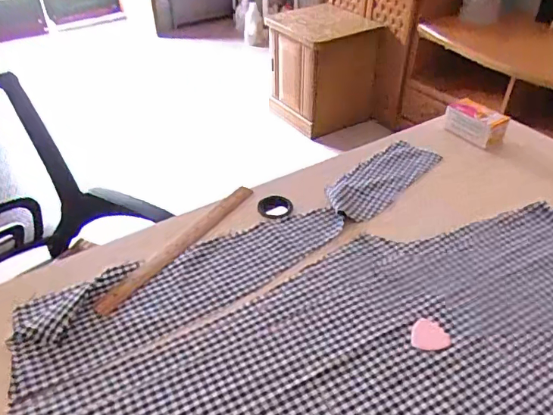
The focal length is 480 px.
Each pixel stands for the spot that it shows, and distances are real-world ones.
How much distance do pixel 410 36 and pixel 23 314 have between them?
2.206 m

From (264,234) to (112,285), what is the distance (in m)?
0.231

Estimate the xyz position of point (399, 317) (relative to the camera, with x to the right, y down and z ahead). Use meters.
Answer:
(0.159, 0.142, 0.615)

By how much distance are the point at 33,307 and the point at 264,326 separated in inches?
12.04

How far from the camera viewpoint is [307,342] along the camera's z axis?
584 mm

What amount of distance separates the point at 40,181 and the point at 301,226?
0.652 m

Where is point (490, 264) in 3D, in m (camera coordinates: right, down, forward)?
(0.309, 0.083, 0.688)

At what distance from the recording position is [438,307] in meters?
0.623

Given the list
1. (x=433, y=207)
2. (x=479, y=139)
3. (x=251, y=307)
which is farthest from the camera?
(x=479, y=139)

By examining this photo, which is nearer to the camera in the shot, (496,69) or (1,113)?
(1,113)

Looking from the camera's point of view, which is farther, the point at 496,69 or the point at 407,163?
the point at 496,69

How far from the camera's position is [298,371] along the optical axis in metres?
0.555

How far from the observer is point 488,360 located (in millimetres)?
566

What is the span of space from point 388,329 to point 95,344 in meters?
0.366

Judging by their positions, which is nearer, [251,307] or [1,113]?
[251,307]

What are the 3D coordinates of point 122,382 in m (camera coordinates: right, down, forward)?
(-0.178, 0.202, 0.549)

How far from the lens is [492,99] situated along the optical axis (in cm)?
183.1

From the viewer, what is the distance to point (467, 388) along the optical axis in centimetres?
53.8

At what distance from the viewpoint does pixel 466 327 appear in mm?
602

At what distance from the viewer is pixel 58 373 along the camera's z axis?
55.6cm

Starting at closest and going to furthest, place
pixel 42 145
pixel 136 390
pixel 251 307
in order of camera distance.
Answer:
pixel 136 390 < pixel 251 307 < pixel 42 145

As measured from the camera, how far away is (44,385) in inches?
21.44

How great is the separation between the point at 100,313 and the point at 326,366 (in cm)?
30.0
